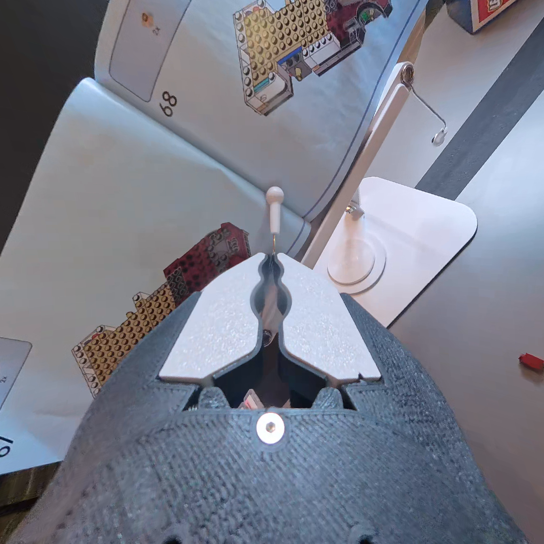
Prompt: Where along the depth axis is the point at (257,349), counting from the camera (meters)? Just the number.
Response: 0.072

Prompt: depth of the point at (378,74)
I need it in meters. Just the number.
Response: 0.140

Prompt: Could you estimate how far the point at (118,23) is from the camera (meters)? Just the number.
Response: 0.092

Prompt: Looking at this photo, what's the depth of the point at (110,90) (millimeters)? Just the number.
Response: 101

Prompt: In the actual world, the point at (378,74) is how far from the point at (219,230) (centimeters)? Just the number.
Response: 13.7

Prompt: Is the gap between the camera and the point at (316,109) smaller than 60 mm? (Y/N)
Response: N

